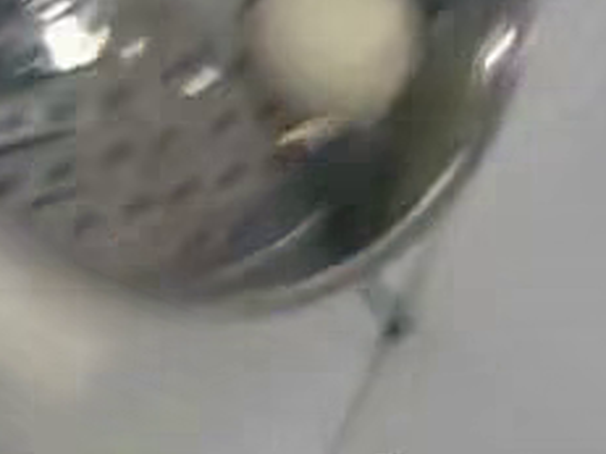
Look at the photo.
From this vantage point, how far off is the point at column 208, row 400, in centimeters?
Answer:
I'd estimate 54.6 centimeters.
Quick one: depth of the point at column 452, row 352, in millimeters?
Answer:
It's 666 millimeters away.
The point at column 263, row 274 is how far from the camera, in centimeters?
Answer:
Close to 37.1 centimeters.
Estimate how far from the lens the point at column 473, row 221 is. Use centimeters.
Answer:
It's roughly 67.7 centimeters from the lens.
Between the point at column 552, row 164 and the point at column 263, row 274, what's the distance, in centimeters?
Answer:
Looks like 40.9 centimeters.
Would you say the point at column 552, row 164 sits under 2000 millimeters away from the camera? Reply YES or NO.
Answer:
YES
